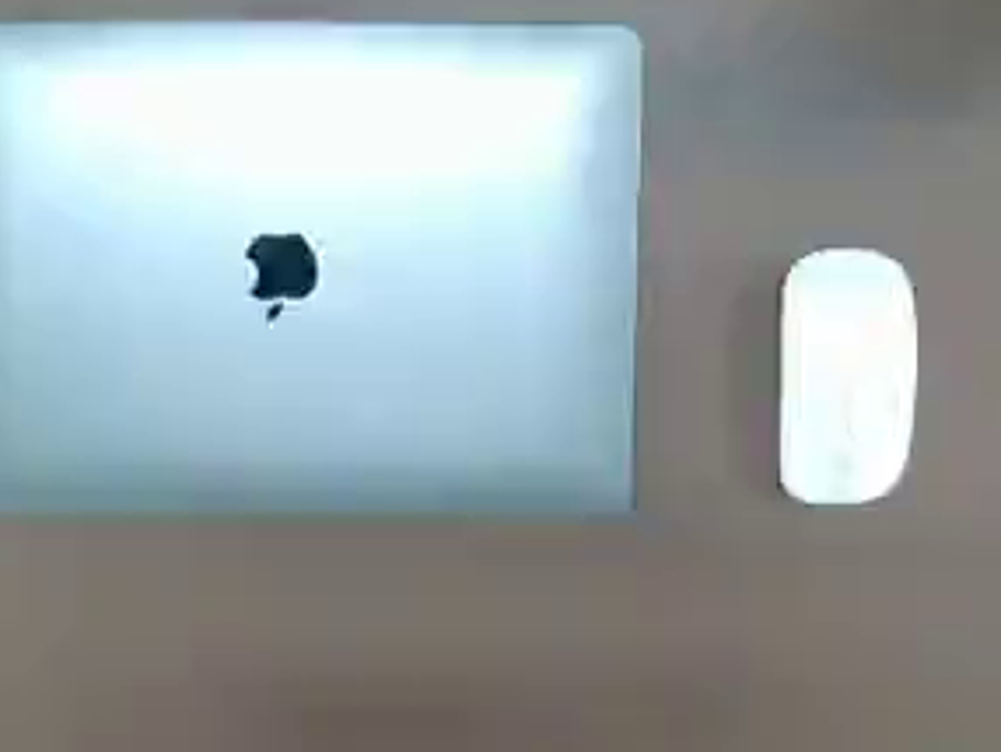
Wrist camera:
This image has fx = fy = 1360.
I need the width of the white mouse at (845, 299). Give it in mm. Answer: 60
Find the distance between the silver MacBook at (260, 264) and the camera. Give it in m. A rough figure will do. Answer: 0.58
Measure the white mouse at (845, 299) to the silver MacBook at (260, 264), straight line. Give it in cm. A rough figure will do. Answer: 25
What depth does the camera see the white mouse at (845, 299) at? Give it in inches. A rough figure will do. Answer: 23
